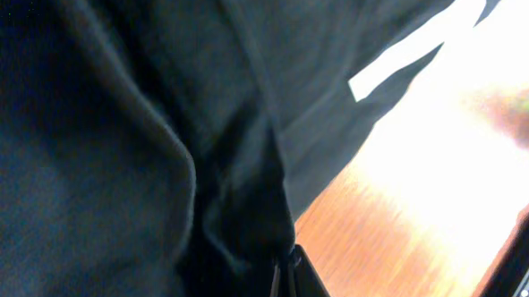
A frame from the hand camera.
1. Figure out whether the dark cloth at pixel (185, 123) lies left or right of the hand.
I'd say left.
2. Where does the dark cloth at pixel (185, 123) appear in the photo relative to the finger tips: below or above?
In the photo, the dark cloth at pixel (185, 123) is above the finger tips.
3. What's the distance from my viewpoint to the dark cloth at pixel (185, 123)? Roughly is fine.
The dark cloth at pixel (185, 123) sits about 4 inches away.
